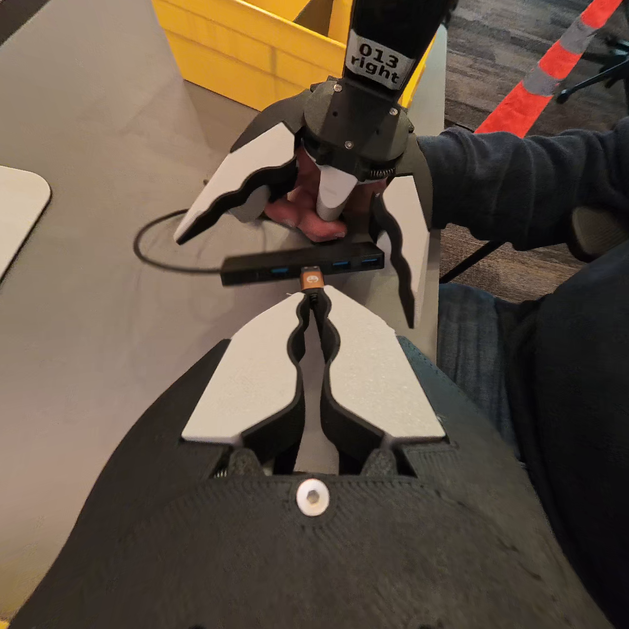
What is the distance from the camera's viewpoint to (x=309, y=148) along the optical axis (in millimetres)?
182

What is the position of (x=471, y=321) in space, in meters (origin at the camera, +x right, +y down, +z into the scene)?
(0.200, 0.009, 0.336)

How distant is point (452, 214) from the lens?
28.6 centimetres

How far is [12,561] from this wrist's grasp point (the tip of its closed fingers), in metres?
0.272

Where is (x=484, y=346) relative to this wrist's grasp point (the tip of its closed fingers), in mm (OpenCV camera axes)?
(202, 48, 171)

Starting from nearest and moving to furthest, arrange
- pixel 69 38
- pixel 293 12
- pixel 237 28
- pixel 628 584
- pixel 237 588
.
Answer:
pixel 237 588 < pixel 628 584 < pixel 237 28 < pixel 69 38 < pixel 293 12

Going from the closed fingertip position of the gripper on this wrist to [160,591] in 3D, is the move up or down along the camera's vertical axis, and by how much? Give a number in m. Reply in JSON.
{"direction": "down", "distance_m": 0.051}

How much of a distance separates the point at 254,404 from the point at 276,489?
24mm

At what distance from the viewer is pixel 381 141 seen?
0.571 ft

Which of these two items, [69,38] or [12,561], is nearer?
[12,561]

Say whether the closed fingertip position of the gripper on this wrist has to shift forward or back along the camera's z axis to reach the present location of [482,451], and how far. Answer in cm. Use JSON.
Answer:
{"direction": "back", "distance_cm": 8.3}

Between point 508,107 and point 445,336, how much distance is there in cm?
121.0

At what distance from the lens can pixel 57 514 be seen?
0.189 metres

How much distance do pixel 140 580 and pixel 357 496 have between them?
36 millimetres

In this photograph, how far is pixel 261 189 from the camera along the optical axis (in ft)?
0.622

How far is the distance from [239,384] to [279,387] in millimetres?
12

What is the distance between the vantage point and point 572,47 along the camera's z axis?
835 millimetres

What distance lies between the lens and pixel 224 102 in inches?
13.42

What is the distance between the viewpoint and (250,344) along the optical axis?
3.59 inches

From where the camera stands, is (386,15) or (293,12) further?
(293,12)

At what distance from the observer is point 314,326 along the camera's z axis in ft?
0.855

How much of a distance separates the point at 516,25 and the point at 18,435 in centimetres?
335.6

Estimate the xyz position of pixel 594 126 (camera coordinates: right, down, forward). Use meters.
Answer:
(1.795, -1.203, 1.690)

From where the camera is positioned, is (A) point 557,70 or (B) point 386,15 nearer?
(B) point 386,15

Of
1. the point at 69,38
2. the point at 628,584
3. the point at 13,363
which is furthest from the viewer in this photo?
the point at 69,38

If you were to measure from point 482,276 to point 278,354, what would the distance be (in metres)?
1.350

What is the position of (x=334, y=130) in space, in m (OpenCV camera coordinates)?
(0.013, -0.119, 0.171)
